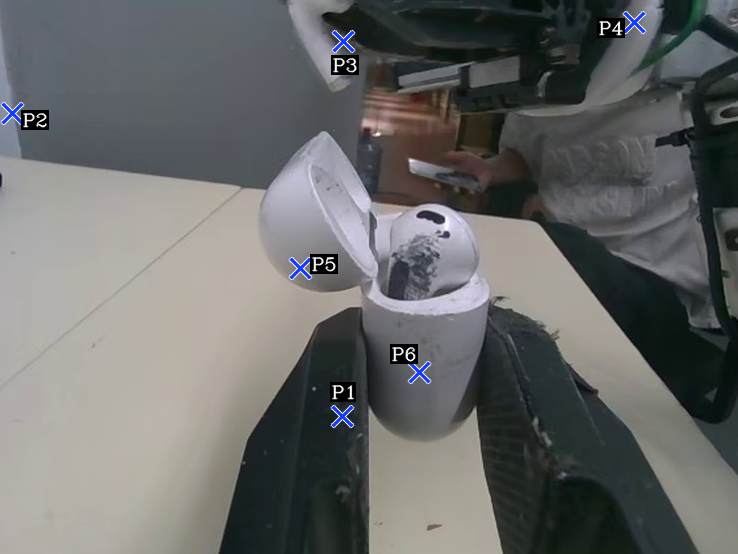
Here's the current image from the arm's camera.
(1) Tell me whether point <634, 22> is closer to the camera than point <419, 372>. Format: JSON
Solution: {"estimate": false}
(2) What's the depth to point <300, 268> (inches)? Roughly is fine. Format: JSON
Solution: {"estimate_in": 3}
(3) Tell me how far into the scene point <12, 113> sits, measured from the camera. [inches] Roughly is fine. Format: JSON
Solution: {"estimate_in": 31}
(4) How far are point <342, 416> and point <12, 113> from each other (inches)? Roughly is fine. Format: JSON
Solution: {"estimate_in": 36}
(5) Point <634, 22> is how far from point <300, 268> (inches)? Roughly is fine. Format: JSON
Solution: {"estimate_in": 5}
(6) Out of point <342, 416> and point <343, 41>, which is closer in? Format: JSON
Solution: {"estimate": "point <342, 416>"}
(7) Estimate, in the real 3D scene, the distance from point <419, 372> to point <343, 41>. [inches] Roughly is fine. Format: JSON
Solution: {"estimate_in": 3}
